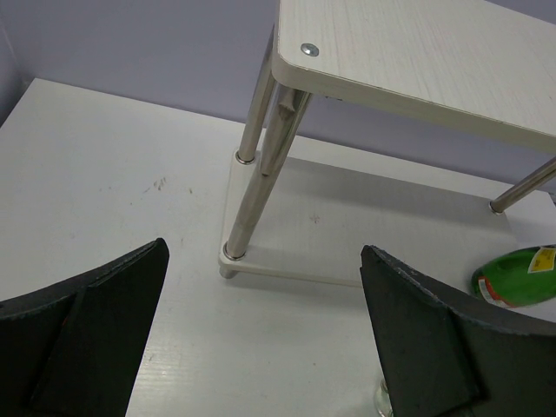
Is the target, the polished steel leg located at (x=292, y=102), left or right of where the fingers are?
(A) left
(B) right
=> B
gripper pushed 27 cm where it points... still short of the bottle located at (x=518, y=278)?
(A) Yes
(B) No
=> B
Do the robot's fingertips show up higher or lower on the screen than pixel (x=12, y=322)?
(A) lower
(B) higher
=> B
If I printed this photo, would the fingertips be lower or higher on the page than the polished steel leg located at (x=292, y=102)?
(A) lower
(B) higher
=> A
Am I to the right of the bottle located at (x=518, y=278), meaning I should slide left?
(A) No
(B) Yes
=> A
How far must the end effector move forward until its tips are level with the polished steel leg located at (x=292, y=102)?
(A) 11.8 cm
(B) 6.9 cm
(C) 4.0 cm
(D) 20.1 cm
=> A
